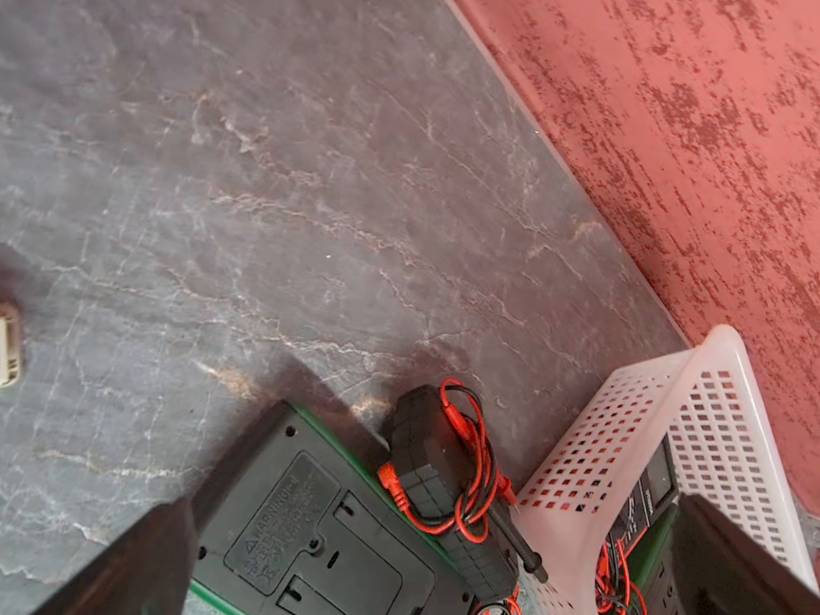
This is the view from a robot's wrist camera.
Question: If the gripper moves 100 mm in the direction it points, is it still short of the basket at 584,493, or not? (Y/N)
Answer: Y

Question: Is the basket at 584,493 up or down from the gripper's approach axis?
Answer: Move down.

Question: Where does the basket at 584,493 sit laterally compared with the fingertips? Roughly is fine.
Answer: 102 mm right or so.

